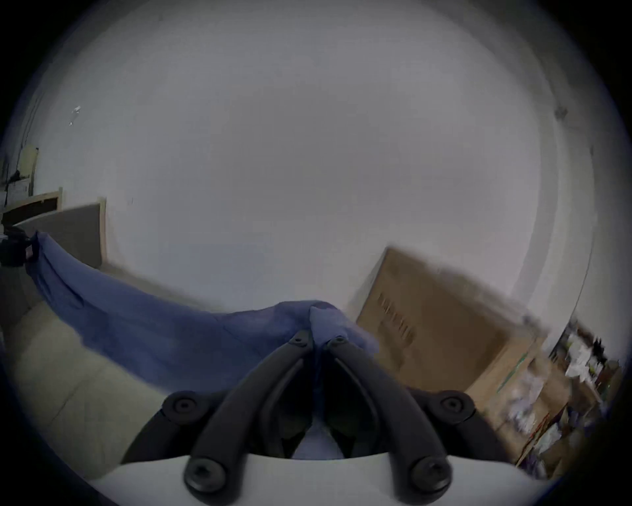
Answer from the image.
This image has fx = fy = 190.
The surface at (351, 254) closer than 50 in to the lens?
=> Yes.
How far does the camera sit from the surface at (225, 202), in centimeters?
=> Approximately 64.9 cm.
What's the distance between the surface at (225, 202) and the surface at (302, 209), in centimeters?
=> Approximately 30.0 cm.
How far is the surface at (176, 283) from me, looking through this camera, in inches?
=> Approximately 28.9 in.
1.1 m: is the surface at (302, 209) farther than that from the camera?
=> No.
